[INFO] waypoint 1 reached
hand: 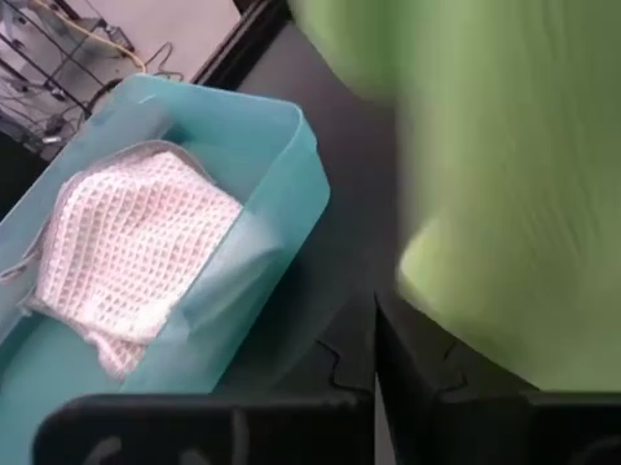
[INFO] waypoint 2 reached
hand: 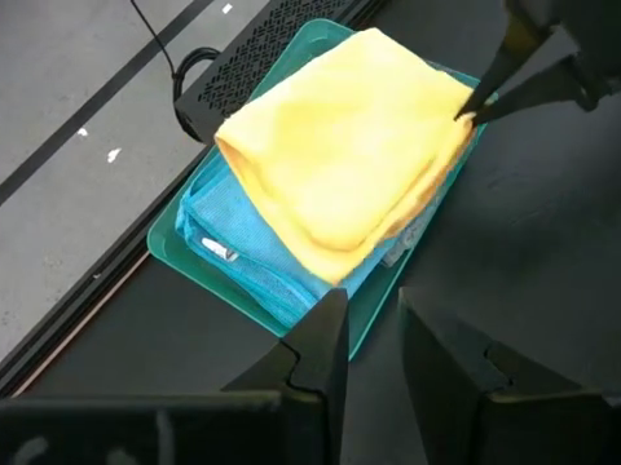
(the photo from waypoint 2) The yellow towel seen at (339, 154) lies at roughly 32 cm from the camera.
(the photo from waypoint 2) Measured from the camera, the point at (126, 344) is 38 cm away.
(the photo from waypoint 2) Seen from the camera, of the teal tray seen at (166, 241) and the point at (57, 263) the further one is the point at (57, 263).
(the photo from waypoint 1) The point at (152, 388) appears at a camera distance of 20 cm.
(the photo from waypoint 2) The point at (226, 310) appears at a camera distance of 38 cm.
